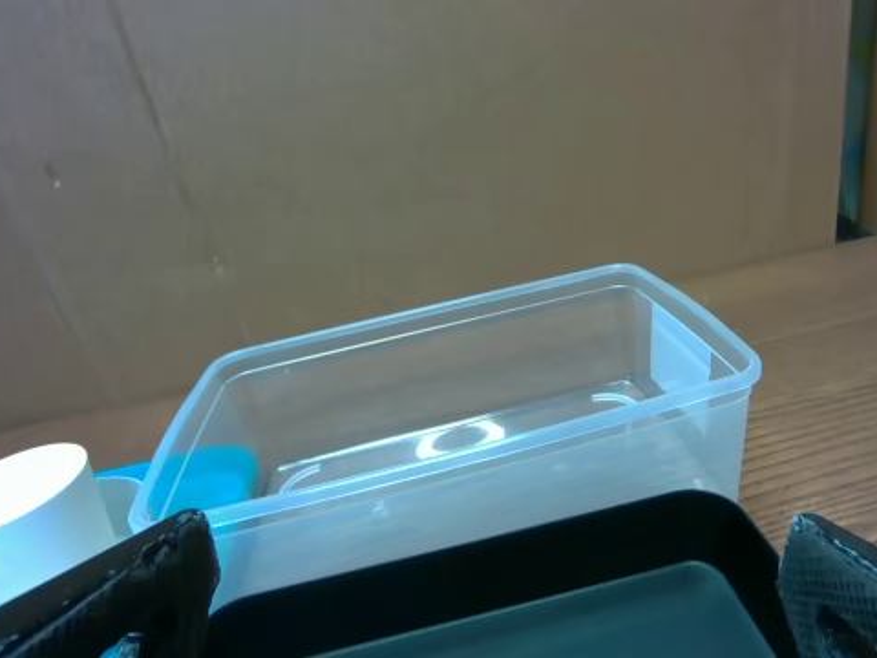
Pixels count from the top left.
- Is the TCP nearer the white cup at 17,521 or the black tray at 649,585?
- the black tray
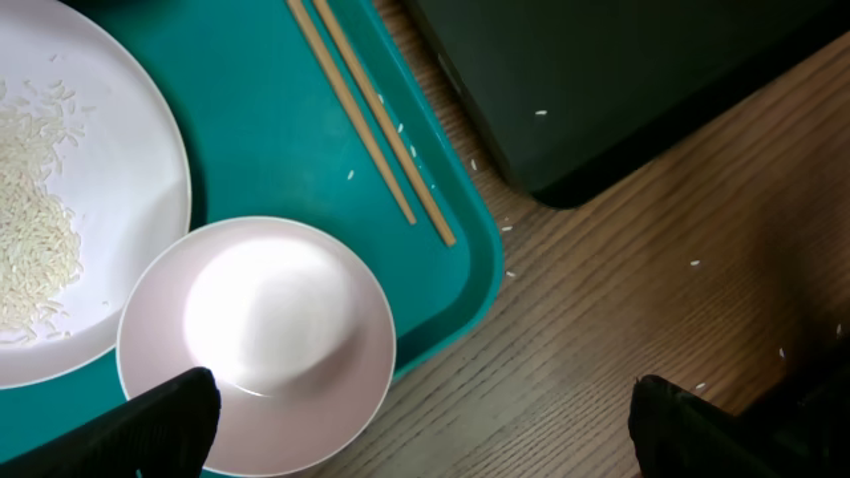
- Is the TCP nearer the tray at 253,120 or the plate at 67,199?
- the tray
